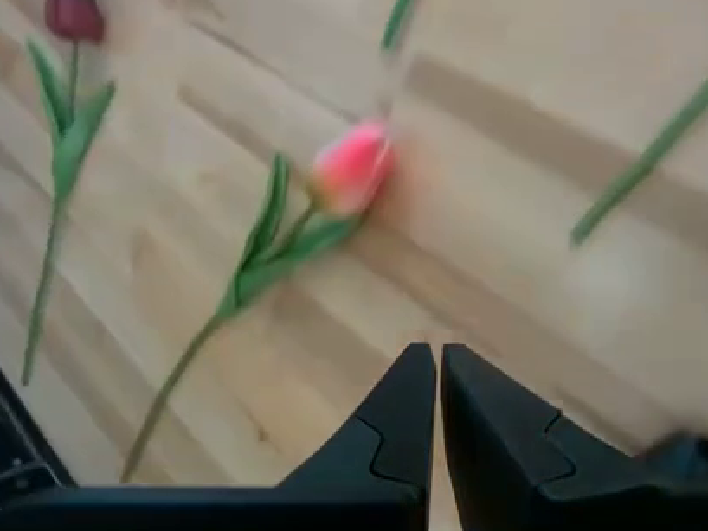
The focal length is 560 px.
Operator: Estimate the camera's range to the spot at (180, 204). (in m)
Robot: approx. 0.361 m
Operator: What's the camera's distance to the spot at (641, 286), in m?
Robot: approx. 0.197 m
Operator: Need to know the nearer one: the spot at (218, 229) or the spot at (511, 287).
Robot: the spot at (511, 287)
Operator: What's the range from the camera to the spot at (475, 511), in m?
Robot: approx. 0.080 m
